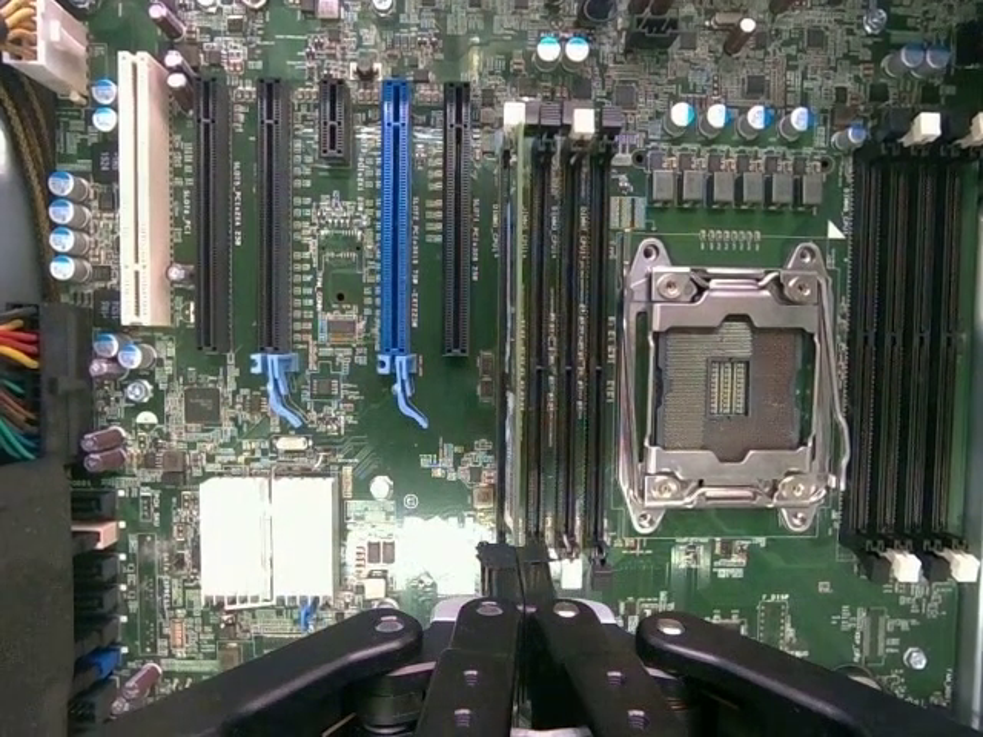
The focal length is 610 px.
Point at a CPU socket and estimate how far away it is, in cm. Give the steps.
Location: (731, 421)
Edges: (733, 269), (733, 507)
Apparent size = 507 − 269 = 238 px
Physical size ≈ 8.3 cm
Distance from the camera = focal length × physical size / apparent size = 610 × 8.3 / 238 = 21.3 cm
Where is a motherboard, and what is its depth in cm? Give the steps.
Location: (446, 277)
Edges: (92, 356), (968, 356)
Apparent size = 968 − 92 = 876 px
Physical size ≈ 30.4 cm
Distance from the camera = focal length × physical size / apparent size = 610 × 30.4 / 876 = 21.2 cm
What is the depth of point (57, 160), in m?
0.200
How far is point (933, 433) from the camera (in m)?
0.213
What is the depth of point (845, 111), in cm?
21.0
